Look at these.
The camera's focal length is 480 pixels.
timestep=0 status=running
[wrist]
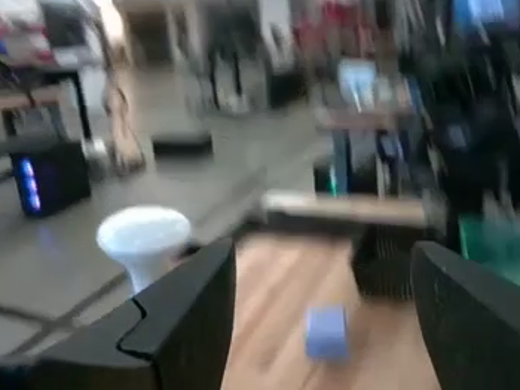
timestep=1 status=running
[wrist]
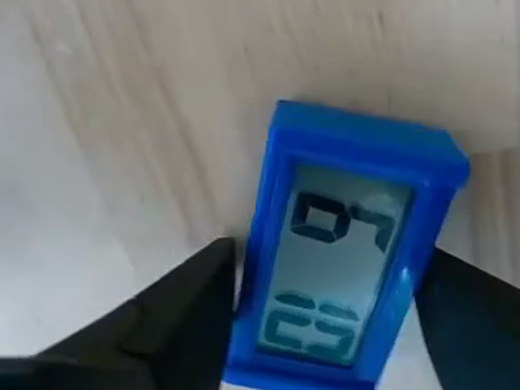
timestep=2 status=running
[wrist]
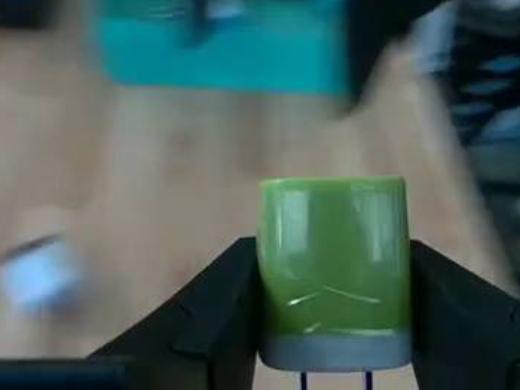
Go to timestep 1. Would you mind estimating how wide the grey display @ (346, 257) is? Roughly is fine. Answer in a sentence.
For the grey display @ (346, 257), the width is 2 cm.
